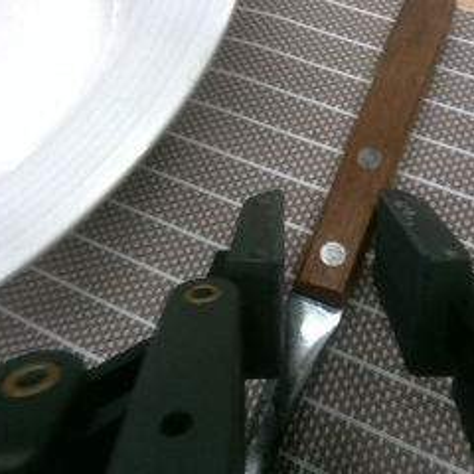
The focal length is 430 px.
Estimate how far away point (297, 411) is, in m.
0.10
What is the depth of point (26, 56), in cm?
13.4
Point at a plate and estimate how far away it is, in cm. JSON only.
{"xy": [36, 87], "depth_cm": 12.9}
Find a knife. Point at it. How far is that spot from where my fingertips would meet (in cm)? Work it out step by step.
Where the fingertips would meet: pixel (333, 261), depth ≈ 11.2 cm
Knife: pixel (380, 135), depth ≈ 10.5 cm
Forward = object depth - fingertip depth = 10.5 - 11.2 = -0.7 cm
Right of the fingertips ≈ 1.1 cm
Down from the fingertips ≈ -3.1 cm
Total distance = sqrt(forward^2 + right^2 + down^2) = sqrt((-0.7)^2 + 1.1^2 + (-3.1)^2) = 3.4 cm
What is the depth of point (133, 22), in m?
0.11
